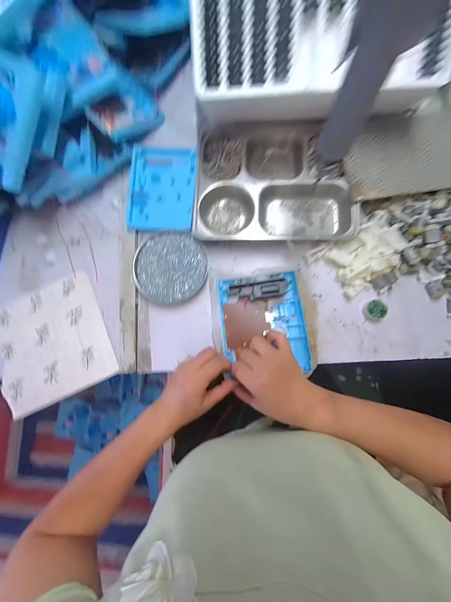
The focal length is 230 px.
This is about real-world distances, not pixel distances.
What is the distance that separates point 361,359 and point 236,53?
0.501 m

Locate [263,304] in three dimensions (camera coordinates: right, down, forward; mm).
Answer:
(62, 5, 382)

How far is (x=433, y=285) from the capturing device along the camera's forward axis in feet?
1.291

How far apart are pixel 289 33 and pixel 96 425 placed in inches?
50.00

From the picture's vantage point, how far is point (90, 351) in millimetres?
429

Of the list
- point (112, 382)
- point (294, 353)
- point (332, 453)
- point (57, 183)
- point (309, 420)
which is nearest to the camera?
point (332, 453)

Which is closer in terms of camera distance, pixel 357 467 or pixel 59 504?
pixel 357 467

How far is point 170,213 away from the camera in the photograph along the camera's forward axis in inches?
17.67

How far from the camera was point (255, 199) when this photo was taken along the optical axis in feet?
1.361

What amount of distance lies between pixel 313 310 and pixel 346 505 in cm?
24.3

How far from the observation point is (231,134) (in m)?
0.425

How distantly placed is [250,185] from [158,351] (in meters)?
0.343

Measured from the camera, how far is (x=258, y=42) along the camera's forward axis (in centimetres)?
32.2

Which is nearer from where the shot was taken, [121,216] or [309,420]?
[309,420]

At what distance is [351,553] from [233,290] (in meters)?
0.304

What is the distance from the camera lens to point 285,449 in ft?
0.874

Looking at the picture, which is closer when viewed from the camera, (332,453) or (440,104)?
(332,453)

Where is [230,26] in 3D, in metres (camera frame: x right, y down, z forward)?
(0.006, -0.378, 0.319)

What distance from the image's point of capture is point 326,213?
0.431 metres

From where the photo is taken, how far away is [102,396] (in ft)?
3.277

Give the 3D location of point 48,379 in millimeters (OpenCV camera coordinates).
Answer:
(-328, 144, 429)

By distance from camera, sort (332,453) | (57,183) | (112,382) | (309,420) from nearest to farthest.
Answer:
(332,453)
(309,420)
(57,183)
(112,382)

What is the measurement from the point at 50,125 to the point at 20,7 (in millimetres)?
182
